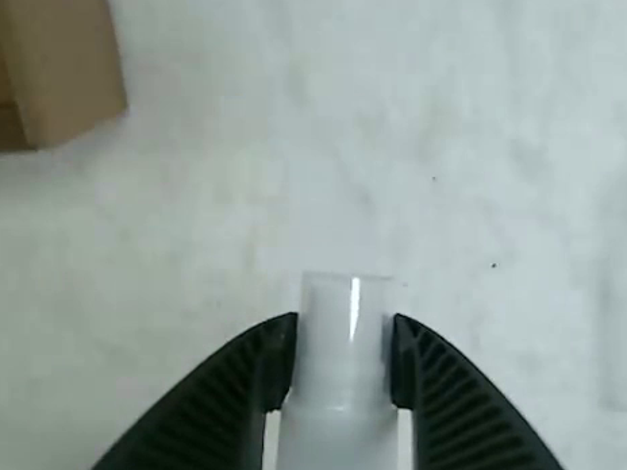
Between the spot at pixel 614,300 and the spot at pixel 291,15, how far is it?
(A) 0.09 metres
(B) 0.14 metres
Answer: B
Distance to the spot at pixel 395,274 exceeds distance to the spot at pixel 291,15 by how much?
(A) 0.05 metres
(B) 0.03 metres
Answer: B
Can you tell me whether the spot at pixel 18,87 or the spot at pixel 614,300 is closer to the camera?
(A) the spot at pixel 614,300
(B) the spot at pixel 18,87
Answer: B
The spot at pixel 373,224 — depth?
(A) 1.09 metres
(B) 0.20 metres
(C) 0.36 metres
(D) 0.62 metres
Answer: B
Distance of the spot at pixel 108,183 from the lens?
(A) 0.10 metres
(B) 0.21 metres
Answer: B
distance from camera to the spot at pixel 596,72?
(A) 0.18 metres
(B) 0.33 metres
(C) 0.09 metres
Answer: A
